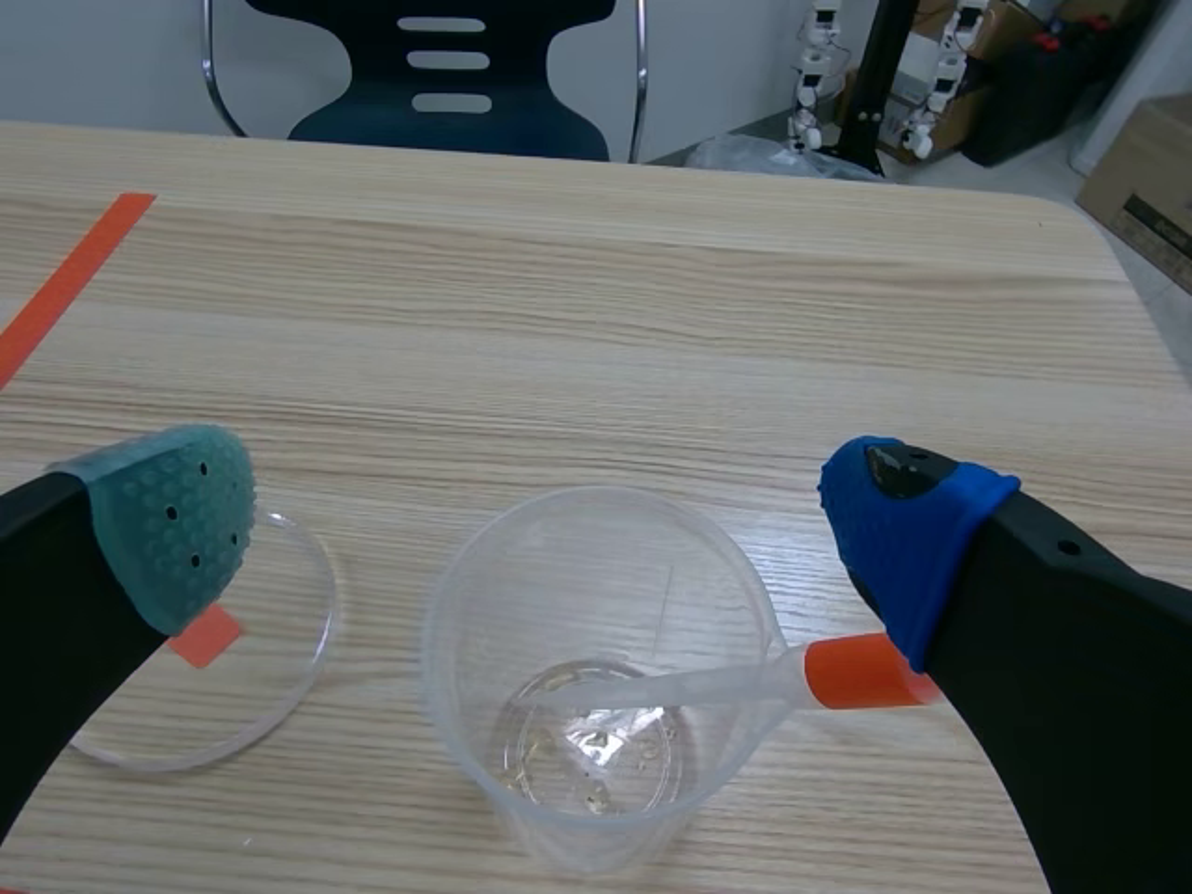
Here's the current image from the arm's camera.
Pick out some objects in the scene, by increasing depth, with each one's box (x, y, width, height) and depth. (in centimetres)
clear glass petri dish: [71, 507, 268, 266], 24.5 cm
dark blue chair: [203, 0, 445, 162], 96.5 cm
clear plastic bag: [685, 134, 200, 49], 148.1 cm
cardboard box: [1077, 93, 115, 201], 148.5 cm

